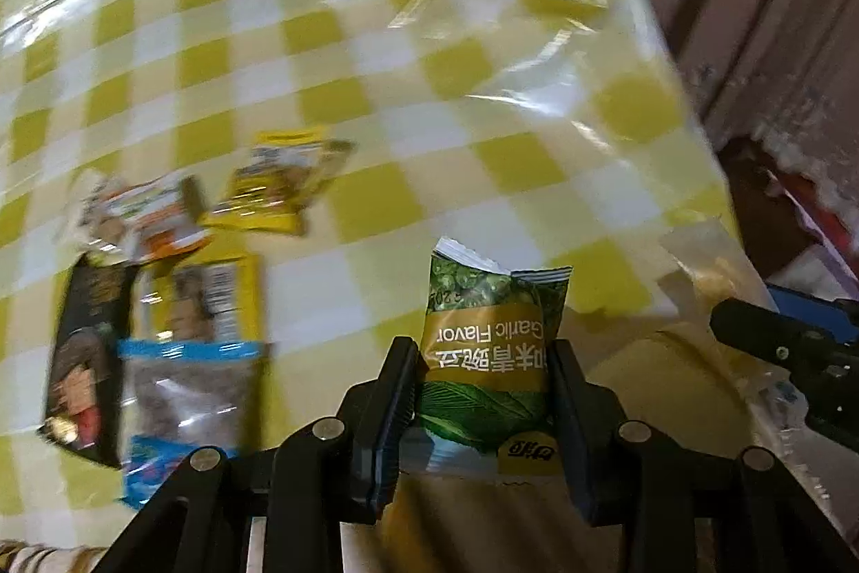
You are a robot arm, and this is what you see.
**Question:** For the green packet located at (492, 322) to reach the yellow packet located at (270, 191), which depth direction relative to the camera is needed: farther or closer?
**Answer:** farther

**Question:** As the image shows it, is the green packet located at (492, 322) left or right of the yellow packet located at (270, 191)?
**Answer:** right

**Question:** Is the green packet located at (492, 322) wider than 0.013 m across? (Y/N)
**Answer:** Y

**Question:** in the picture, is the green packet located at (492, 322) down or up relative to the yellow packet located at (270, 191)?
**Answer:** down

